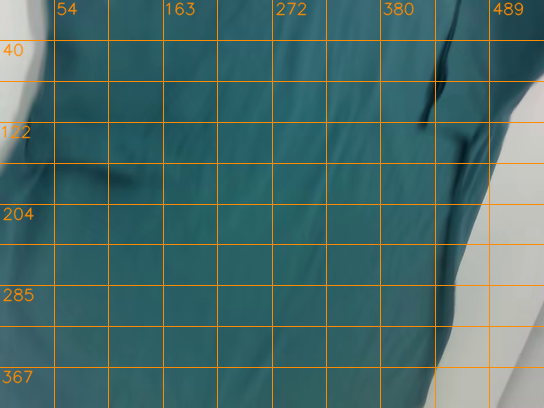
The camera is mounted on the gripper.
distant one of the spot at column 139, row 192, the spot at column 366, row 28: the spot at column 366, row 28
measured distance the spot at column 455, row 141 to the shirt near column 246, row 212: 24.0 centimeters
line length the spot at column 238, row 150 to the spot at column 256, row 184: 3.5 centimeters
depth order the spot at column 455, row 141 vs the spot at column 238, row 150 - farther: the spot at column 455, row 141
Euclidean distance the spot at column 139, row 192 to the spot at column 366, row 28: 19.9 centimeters
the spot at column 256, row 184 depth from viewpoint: 37.4 centimeters
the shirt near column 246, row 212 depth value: 38.0 centimeters
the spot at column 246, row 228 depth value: 38.7 centimeters
